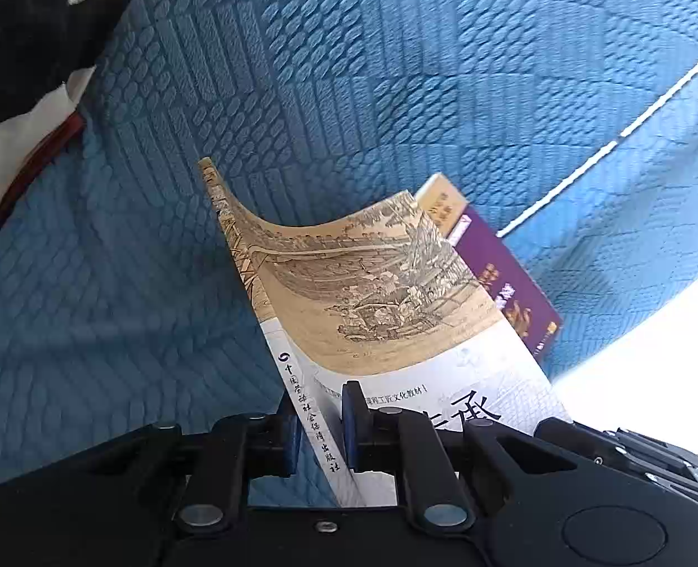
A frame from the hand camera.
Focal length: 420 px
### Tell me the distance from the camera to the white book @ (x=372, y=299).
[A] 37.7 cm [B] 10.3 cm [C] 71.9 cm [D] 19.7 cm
D

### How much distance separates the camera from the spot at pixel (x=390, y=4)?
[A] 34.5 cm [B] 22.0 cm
B

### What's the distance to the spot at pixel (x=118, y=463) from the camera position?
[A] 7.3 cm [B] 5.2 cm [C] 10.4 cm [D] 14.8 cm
A

